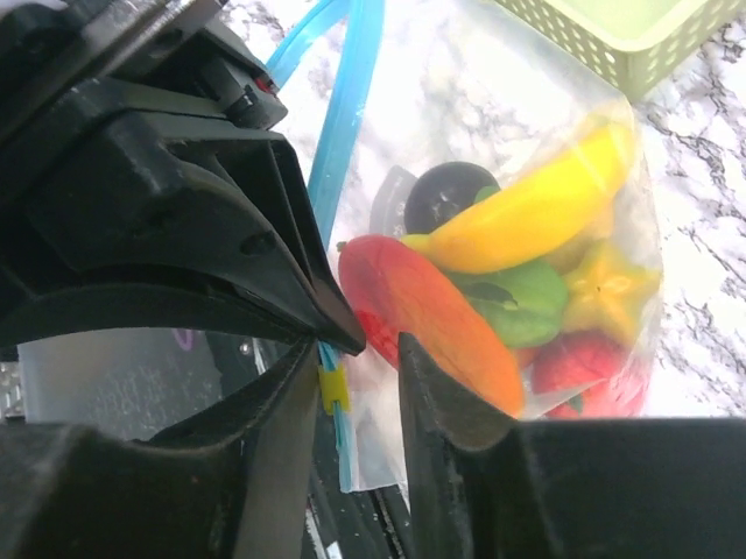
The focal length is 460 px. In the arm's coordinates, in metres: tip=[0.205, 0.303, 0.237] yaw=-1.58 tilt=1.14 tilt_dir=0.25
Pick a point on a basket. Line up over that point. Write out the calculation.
Basket: at (638, 61)
Spot straight below the gripper: (513, 359)
Gap right in the picture ≈ 0.100 m
Gap up in the picture ≈ 0.168 m
Picture right, in the arm's axes = (cos(yaw), sin(yaw)) = (cos(-1.58), sin(-1.58)) = (-0.009, -1.000)
Picture up, in the arm's axes = (-sin(yaw), cos(yaw)) = (1.000, -0.009)
Move = gap right × picture right + gap up × picture up = 0.100 × (-0.009, -1.000) + 0.168 × (1.000, -0.009) = (0.167, -0.102) m
Target = tip + move = (0.205, 0.303) + (0.167, -0.102) = (0.372, 0.201) m
Distance to move = √(0.167² + (-0.102)²) = 0.196 m
Lined up already (within 0.02 m)? 0.196 ≥ 0.02, so no
